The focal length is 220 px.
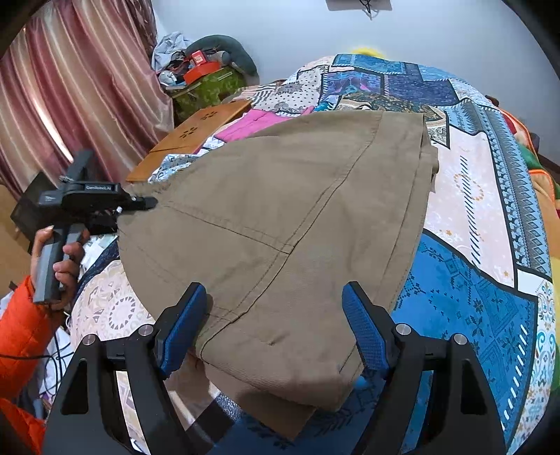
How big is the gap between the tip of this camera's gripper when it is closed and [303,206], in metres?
0.062

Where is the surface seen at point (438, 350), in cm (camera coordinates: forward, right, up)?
(5.1, 6.0, -4.3)

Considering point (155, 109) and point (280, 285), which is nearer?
point (280, 285)

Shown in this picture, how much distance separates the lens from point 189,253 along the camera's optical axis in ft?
0.493

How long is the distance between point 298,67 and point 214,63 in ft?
2.008

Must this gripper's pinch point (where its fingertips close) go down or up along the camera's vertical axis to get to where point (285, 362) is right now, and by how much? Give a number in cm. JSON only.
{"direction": "down", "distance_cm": 2.2}

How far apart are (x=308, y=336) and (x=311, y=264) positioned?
4.3 centimetres

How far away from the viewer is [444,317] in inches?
3.86

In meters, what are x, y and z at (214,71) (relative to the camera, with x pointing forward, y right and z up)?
(1.205, -0.415, 1.142)

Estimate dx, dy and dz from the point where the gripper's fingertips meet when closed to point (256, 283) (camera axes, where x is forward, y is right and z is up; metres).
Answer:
(-0.008, -0.011, 0.006)

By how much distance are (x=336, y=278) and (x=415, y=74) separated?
0.706 metres

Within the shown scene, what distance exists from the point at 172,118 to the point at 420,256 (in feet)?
5.838

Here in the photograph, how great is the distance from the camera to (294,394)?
0.072m

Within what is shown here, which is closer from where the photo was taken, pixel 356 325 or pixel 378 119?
pixel 356 325

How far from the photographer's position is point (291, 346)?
9.0 cm

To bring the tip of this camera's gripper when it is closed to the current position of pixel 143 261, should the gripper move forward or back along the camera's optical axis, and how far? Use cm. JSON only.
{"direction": "forward", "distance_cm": 2.9}

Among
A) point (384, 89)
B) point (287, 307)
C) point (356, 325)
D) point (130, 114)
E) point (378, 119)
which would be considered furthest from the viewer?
point (130, 114)

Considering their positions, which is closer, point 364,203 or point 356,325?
point 356,325

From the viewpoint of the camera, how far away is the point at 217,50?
1.151 m

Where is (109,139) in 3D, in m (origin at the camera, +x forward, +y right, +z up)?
(1.077, -1.125, 0.625)

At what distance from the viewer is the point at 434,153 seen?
0.568ft

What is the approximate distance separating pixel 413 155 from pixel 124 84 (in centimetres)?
183.5

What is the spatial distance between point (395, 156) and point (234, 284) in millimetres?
176

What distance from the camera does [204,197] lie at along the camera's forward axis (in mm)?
196

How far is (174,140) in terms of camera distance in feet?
2.283

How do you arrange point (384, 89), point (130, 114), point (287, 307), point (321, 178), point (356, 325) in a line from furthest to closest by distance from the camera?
point (130, 114) > point (384, 89) > point (321, 178) > point (287, 307) > point (356, 325)

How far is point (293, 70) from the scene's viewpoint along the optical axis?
127.5 cm
